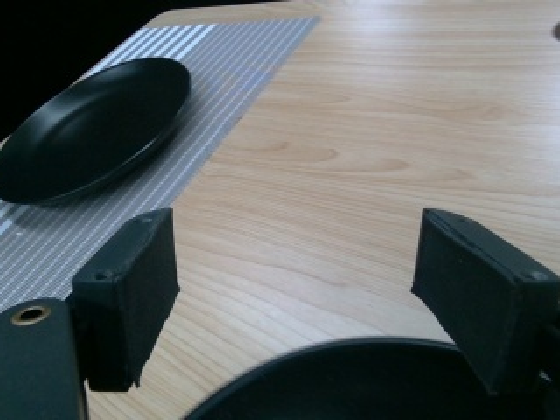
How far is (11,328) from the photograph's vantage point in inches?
2.33

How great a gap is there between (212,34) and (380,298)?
414 millimetres

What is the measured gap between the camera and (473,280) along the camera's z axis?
0.079m

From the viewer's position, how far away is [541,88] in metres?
0.258

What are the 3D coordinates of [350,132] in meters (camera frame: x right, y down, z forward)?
(0.052, -0.058, 0.284)

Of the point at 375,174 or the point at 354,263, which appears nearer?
the point at 354,263

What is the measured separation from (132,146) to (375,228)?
0.783 feet

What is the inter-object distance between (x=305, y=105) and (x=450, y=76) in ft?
0.370

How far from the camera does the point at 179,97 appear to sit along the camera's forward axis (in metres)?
0.354

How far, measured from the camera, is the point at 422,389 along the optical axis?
0.147 m

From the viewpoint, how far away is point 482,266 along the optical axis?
0.250 feet

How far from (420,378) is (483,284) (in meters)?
0.086

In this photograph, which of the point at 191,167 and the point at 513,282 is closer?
the point at 513,282

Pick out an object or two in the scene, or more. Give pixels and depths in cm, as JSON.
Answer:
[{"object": "striped placemat", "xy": [7, 254], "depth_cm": 30.3}, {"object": "black plate", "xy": [91, 126], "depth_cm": 39.1}]

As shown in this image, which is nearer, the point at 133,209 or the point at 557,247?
the point at 557,247

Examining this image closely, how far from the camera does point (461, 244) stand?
82mm

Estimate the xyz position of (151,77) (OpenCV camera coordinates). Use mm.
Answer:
(-137, -141, 399)

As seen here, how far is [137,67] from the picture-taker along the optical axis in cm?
41.3
